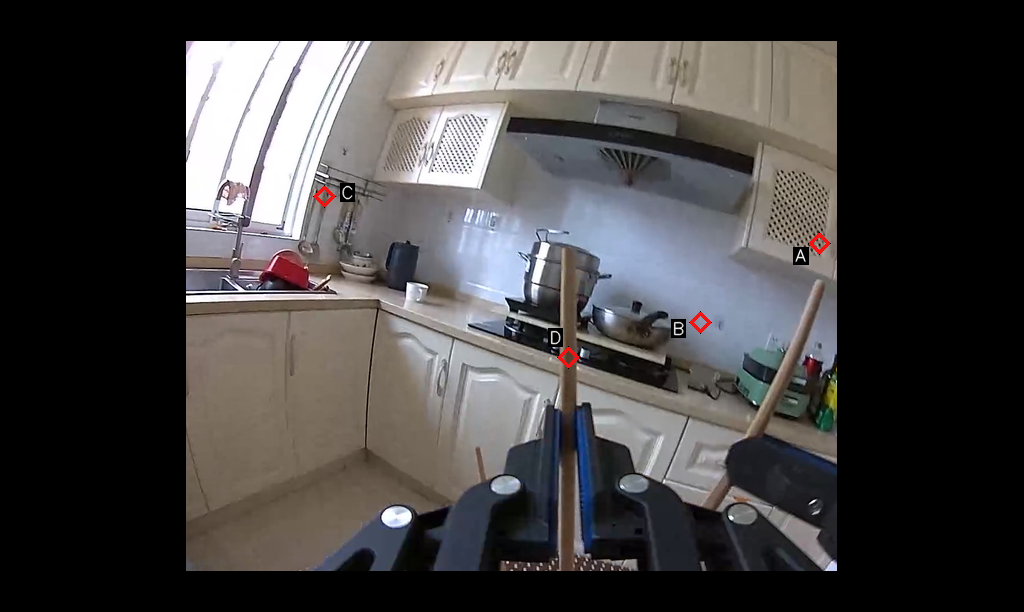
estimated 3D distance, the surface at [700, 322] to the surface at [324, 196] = 1.78 metres
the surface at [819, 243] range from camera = 0.86 metres
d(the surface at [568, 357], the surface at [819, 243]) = 1.30 metres
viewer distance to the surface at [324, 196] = 1.43 metres
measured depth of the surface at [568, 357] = 0.13 metres
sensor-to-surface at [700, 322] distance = 1.29 metres
